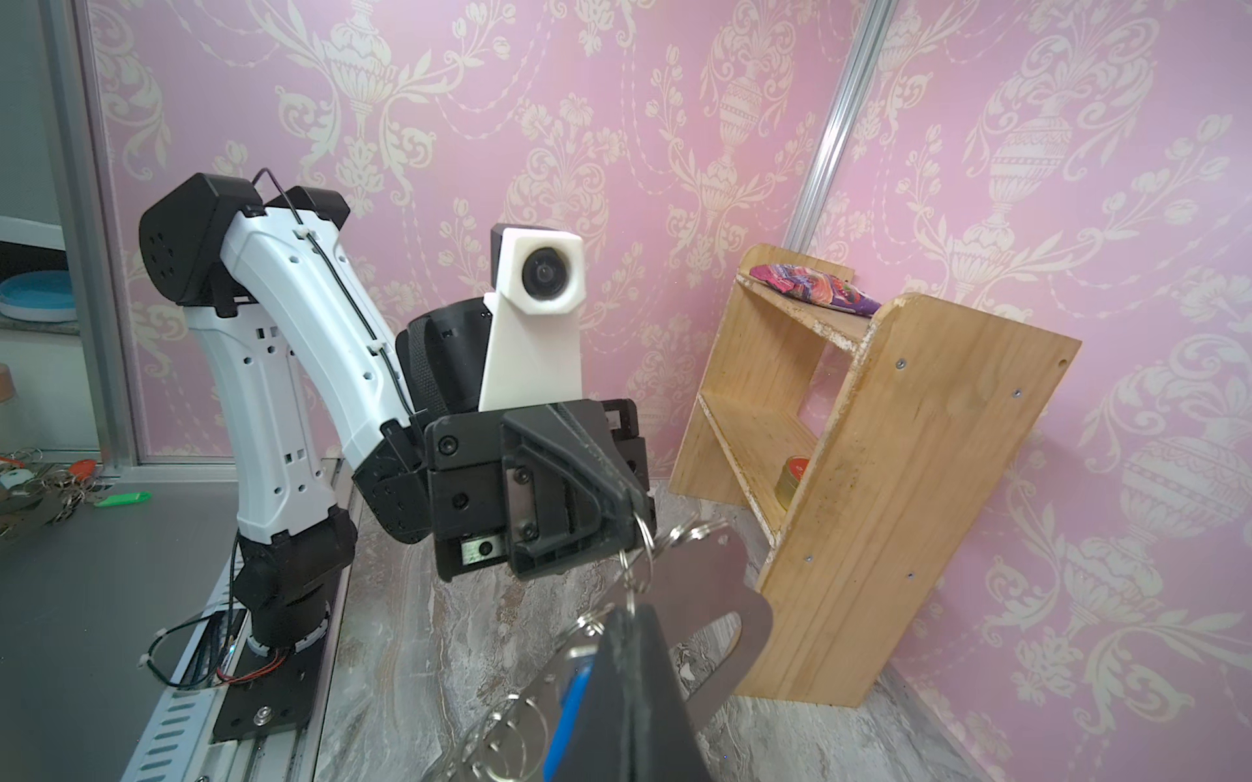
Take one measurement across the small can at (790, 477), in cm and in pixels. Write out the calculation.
True span ≈ 6.2 cm
Edges: (780, 503), (799, 456)
Span in pixels = √((799 - 780)² + (503 - 456)²) = 51 px
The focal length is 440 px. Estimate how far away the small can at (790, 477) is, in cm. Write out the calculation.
Depth = focal length × true span / span in pixels = 440 × 6.2 / 51 = 53.5 cm
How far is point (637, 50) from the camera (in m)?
0.662
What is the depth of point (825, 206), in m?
0.862
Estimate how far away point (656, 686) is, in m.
0.070
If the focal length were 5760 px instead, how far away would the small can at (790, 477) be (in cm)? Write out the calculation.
Depth = focal length × true span / span in pixels = 5760 × 6.2 / 51 = 700.2 cm
